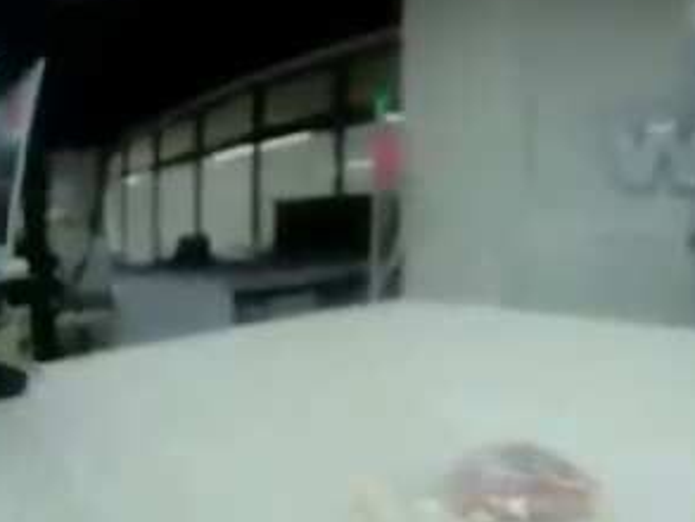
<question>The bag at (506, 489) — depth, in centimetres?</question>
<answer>23.3 centimetres</answer>
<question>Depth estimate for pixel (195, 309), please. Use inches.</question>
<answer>94.9 inches</answer>
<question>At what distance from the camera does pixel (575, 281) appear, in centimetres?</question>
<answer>289.3 centimetres</answer>
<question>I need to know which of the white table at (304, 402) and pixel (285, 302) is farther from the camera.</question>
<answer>pixel (285, 302)</answer>
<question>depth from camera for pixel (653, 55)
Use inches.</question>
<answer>103.6 inches</answer>
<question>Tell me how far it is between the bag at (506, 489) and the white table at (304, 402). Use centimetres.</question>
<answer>24.1 centimetres</answer>
